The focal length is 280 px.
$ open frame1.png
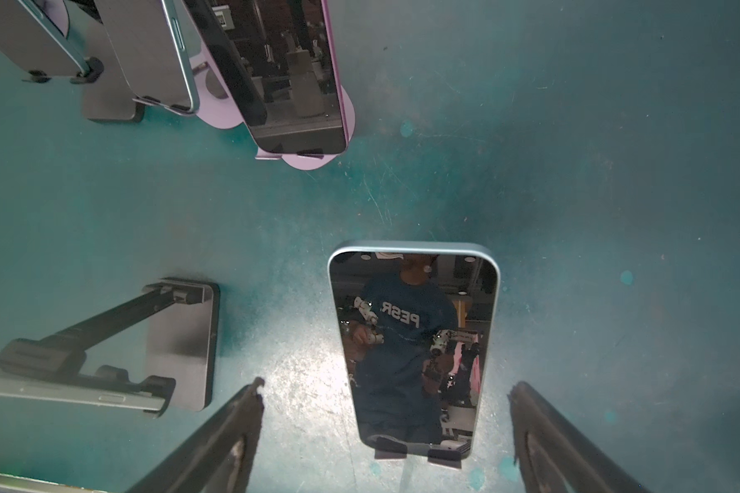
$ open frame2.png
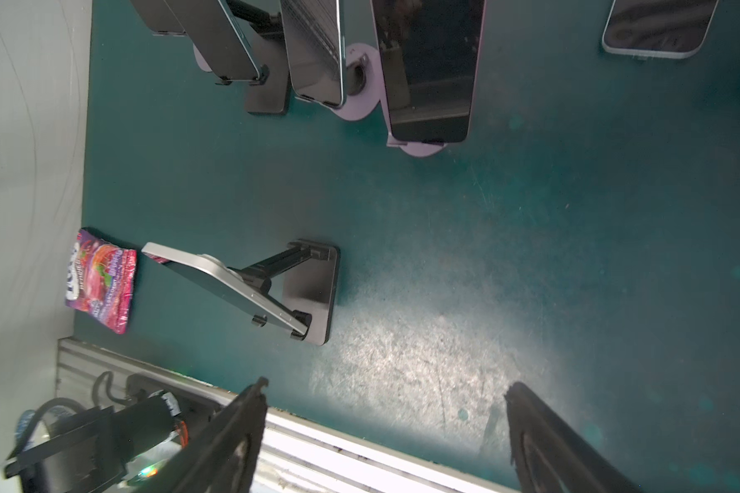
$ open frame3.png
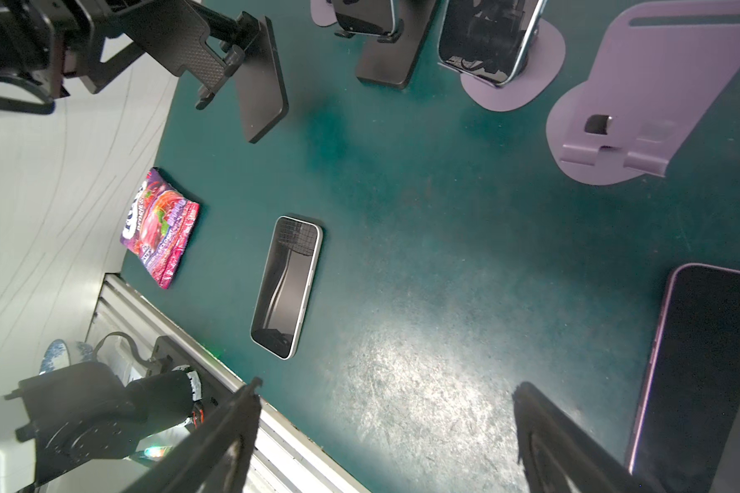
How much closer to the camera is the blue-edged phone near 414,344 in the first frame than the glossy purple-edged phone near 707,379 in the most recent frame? 4.2cm.
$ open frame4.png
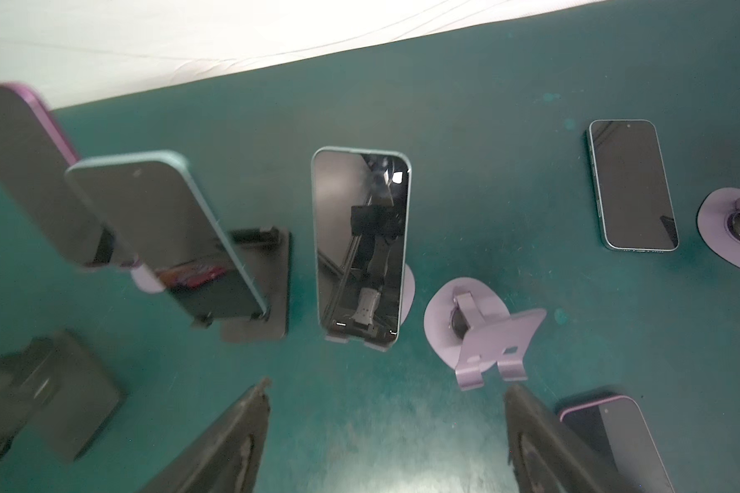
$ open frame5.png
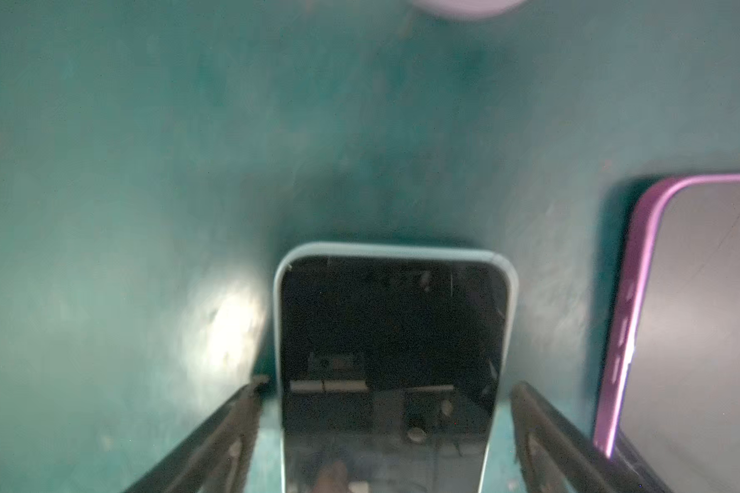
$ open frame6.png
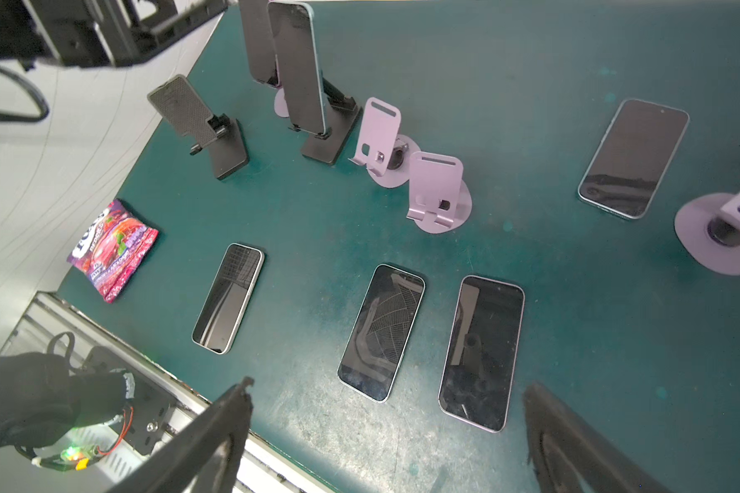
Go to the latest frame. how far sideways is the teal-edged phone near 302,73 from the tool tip 10.7cm to the left.
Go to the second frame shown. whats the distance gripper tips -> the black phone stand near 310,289 About 26.8cm.
